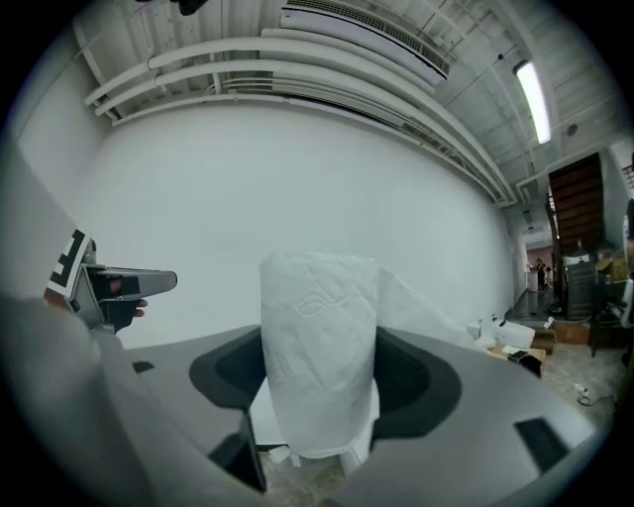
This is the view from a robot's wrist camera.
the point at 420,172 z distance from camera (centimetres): 120
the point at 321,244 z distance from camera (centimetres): 81
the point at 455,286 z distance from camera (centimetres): 110
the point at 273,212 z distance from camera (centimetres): 78
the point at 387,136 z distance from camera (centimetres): 117
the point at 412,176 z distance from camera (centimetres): 115
